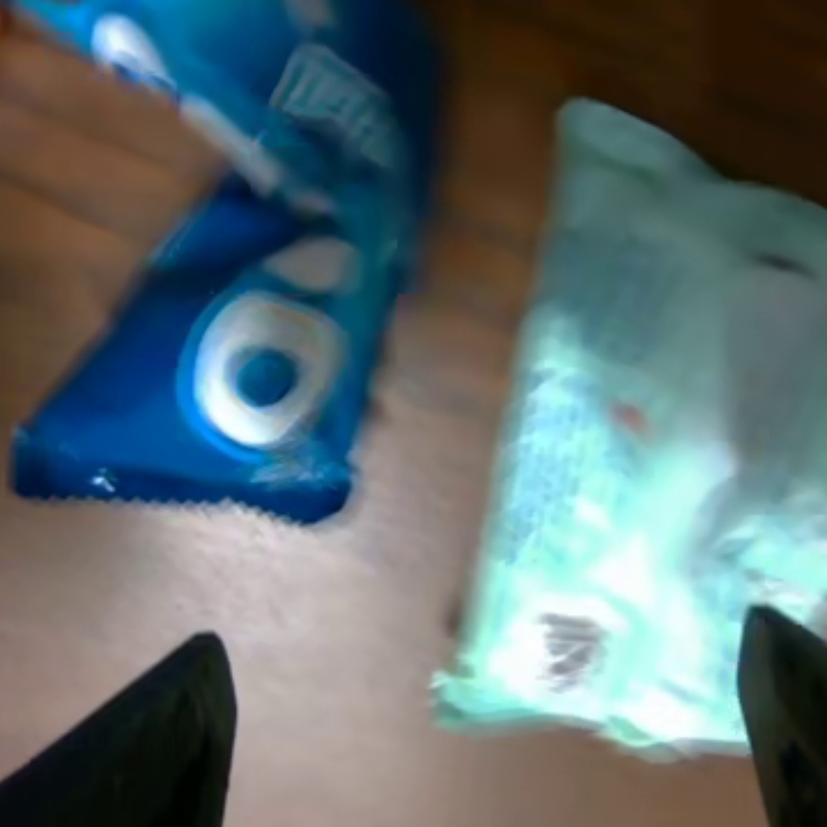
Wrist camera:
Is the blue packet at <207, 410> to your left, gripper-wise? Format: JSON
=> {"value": true}
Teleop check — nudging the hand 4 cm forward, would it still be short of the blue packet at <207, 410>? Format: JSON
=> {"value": false}
